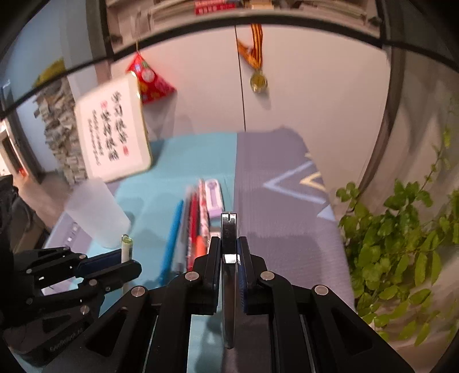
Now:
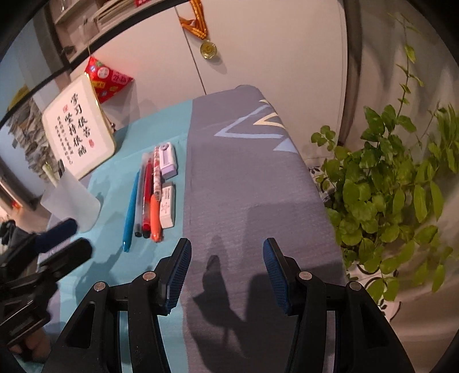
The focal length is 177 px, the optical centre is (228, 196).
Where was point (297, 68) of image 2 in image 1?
[336, 119]
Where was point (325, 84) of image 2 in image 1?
[358, 138]
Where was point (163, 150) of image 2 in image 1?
[210, 188]
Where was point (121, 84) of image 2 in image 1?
[163, 92]
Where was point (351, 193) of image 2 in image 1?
[366, 257]
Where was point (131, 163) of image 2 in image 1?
[170, 188]
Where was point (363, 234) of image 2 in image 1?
[365, 289]
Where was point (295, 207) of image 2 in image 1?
[329, 275]
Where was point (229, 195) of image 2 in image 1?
[275, 255]
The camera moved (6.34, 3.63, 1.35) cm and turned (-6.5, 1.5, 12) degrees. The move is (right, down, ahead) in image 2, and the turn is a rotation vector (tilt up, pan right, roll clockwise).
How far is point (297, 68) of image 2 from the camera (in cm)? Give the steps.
Match in image 1: (336, 119)
Lens distortion: too large to triangulate
Estimated depth ≈ 44.5 cm
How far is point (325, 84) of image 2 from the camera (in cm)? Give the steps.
Match in image 1: (358, 138)
Lens distortion: too large to triangulate
Estimated depth ≈ 47.4 cm
